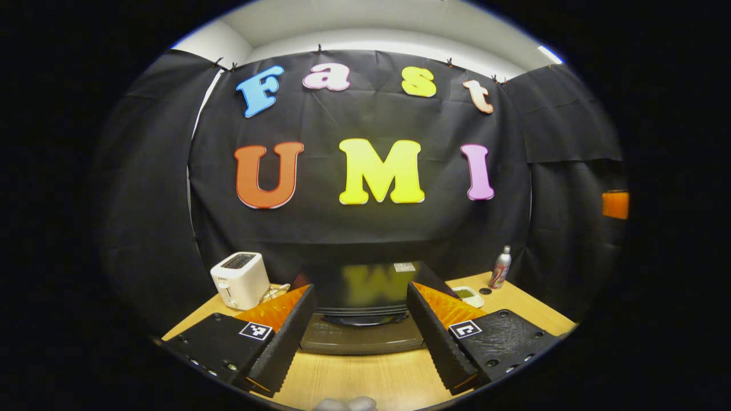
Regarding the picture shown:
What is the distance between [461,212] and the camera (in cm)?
66.8

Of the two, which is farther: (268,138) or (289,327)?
(268,138)

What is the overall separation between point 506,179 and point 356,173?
2.349 feet

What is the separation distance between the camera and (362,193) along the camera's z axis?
25.18 inches

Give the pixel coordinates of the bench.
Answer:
(366, 377)

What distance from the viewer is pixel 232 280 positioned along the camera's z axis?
33.9 centimetres

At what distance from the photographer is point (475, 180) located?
0.665m

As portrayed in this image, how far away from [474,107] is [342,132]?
686 mm

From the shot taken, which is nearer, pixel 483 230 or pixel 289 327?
pixel 289 327

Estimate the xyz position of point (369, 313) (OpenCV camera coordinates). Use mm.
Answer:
(10, 173, 229)

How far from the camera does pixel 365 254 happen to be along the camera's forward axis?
2.087 feet

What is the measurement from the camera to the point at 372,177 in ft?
2.110

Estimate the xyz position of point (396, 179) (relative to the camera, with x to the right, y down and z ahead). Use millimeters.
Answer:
(120, -128, 652)

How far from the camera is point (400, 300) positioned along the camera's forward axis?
0.257 metres

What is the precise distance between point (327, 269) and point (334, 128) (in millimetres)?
565

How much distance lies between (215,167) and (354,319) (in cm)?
78.9

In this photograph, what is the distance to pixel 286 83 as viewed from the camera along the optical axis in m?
0.590

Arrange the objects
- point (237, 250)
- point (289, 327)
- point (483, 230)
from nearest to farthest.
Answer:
point (289, 327), point (237, 250), point (483, 230)
